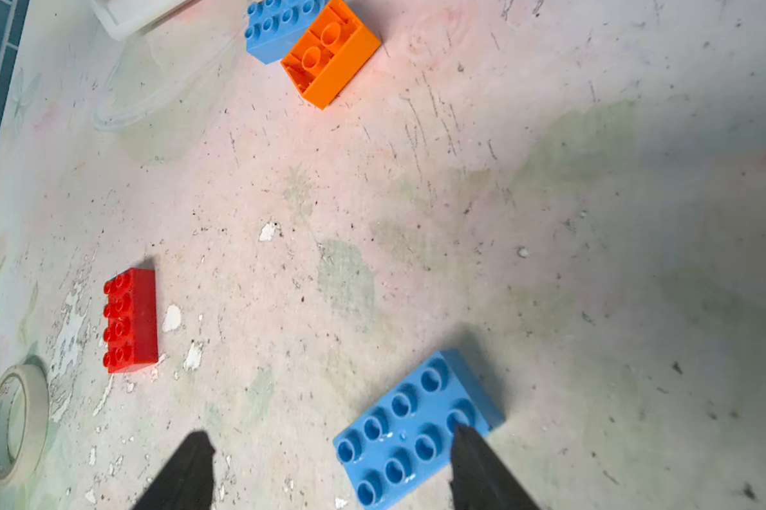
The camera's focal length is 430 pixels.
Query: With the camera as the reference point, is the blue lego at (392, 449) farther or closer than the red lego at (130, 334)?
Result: closer
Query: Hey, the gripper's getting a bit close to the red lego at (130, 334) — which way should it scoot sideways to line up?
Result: left
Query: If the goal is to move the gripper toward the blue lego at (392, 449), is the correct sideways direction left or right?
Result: right
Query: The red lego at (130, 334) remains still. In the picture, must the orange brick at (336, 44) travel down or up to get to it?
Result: down
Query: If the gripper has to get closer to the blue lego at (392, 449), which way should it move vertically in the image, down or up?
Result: down
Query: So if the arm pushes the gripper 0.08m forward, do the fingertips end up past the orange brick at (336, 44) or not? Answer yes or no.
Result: no
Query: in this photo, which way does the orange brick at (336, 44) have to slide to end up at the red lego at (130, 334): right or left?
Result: left
